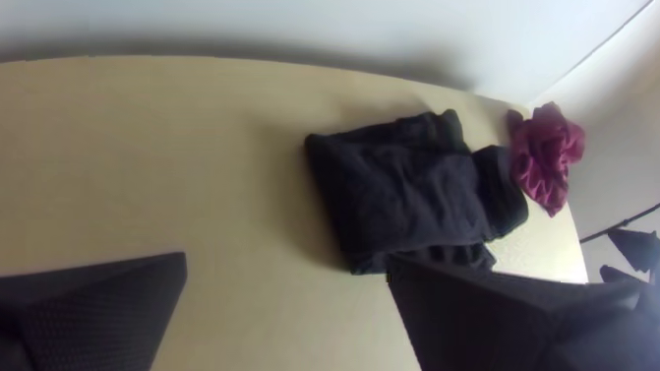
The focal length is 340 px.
Input: Tell me how far into the scene the spot at pixel (36, 52) sits, measured from the camera.
Output: 36.5 cm
Input: Tell me how far into the scene the spot at pixel (157, 118) sits, measured from the camera.
Output: 32.8 cm
Input: Tell me how far into the scene the spot at pixel (322, 296) sits, measured from the camera.
Output: 33.8 cm
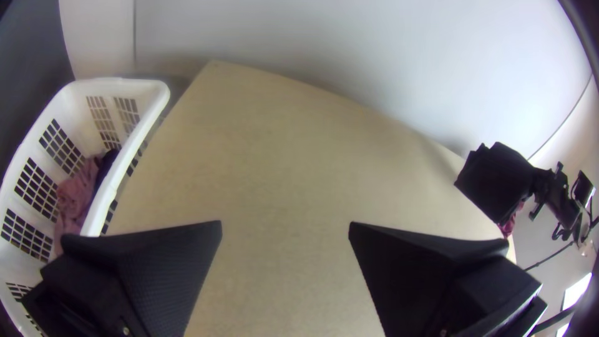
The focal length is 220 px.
Input: Tell me how far into the scene the white basket at (140, 125) sits, measured from the camera.
Output: 27.8 cm
Input: Tell me how far into the scene the spot at pixel (221, 112) sits, measured from the camera.
Output: 36.7 cm
Input: Tell me how far into the scene the spot at pixel (446, 86) sits, measured from the camera.
Output: 49.4 cm
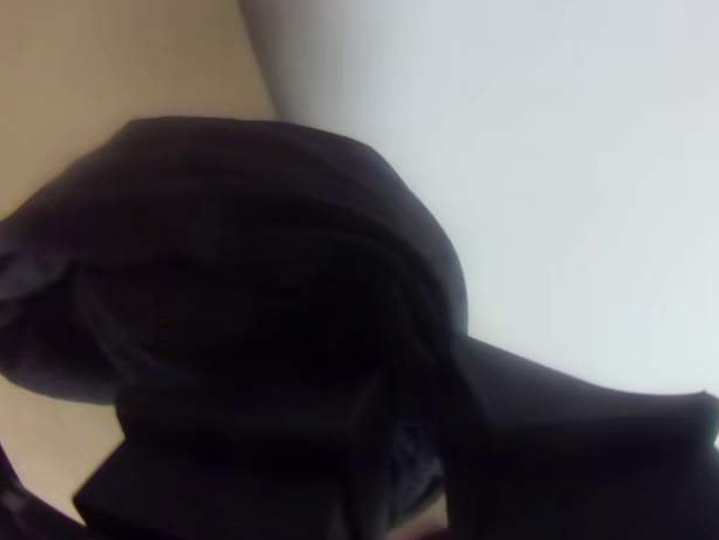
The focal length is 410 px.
Input: Tell me how far into the scene the spot at pixel (706, 35) sits, measured from the camera.
Output: 22.9 cm
Input: Tell me how far into the scene the spot at pixel (619, 117) sits, measured from the camera.
Output: 31.5 cm
Input: Tell me how far into the scene the spot at pixel (620, 120) sits, measured from the camera.
Output: 31.5 cm
